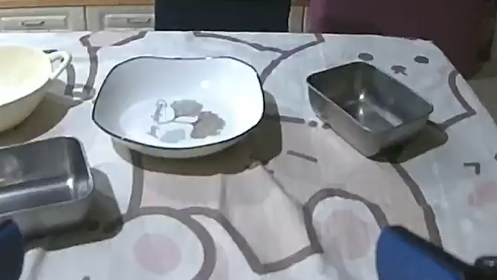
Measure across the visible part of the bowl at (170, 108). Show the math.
Real size ≈ 19.3 cm
Edges: (93, 107), (263, 107)
Size in pixels = 263 - 93 = 170 px
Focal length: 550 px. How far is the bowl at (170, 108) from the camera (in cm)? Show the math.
Depth = focal length × real size / size in pixels = 550 × 19.3 / 170 = 62.4 cm
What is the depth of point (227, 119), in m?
0.64
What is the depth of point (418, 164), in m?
0.57
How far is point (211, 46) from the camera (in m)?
0.81
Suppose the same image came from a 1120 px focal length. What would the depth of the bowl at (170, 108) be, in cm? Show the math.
Depth = focal length × real size / size in pixels = 1120 × 19.3 / 170 = 127.2 cm
